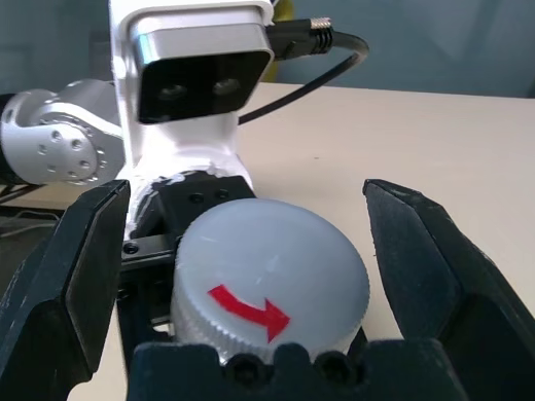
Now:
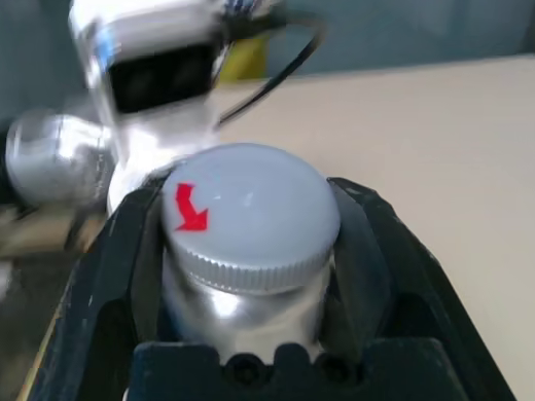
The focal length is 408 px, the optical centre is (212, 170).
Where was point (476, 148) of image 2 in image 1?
[482, 187]
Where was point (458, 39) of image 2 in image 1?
[472, 65]
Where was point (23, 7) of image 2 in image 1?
out of view
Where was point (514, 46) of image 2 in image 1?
[526, 82]
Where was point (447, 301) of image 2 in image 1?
on the gripper
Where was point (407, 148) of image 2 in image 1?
[412, 175]
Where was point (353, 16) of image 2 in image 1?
[372, 26]
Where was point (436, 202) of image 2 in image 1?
hidden
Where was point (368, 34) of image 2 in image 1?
[384, 46]
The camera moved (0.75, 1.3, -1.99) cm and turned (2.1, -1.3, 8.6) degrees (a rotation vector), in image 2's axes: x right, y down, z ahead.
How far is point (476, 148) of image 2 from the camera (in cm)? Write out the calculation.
In image 1: (482, 187)
Lens distortion: small
Corrected for the turn = (482, 187) rotated by (-2.1, 1.3, -8.6) degrees = (496, 160)
Shift in x = 496 - 476 = 20 px
Pixels from centre = 496 - 212 = 284 px
Depth = (focal length × move right - pixels from centre × move ahead) / shift = (408 × 0.75 - 284 × (-1.99)) / 20 = (306 - (-565.16)) / 20 = 871.16 / 20 = 43.6 cm
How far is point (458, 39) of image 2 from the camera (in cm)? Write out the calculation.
In image 1: (472, 65)
Lens distortion: small
Corrected for the turn = (472, 65) rotated by (-2.1, 1.3, -8.6) degrees = (465, 41)
Shift in x = 465 - 458 = 7 px, too small to triangulate
Estimated depth ≈ 129.5 cm
